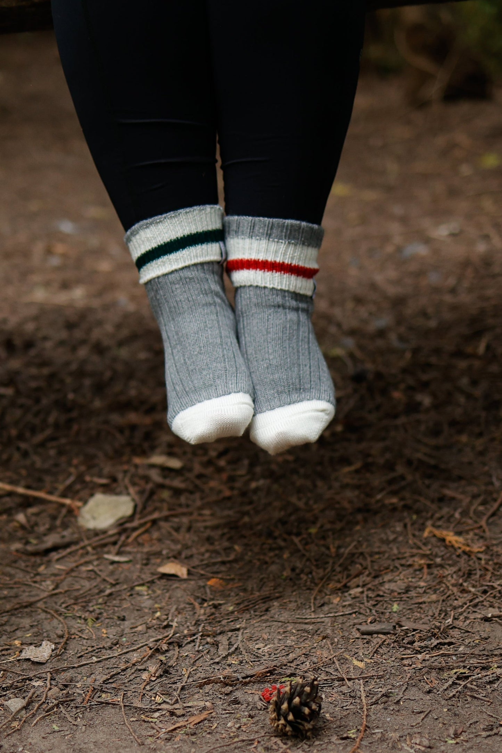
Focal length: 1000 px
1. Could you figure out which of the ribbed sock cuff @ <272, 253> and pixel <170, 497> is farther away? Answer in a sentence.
Of the ribbed sock cuff @ <272, 253> and pixel <170, 497>, the more distant from the viewpoint is pixel <170, 497>.
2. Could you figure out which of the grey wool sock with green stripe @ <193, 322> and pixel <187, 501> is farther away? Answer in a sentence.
Of the grey wool sock with green stripe @ <193, 322> and pixel <187, 501>, the more distant from the viewpoint is pixel <187, 501>.
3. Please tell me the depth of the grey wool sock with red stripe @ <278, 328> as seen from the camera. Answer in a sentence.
The grey wool sock with red stripe @ <278, 328> has a depth from the camera of 109.5 cm.
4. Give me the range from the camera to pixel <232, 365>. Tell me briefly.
The camera is separated from pixel <232, 365> by 105.4 cm.
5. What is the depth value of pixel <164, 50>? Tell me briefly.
The picture puts pixel <164, 50> at a depth of 105.0 cm.
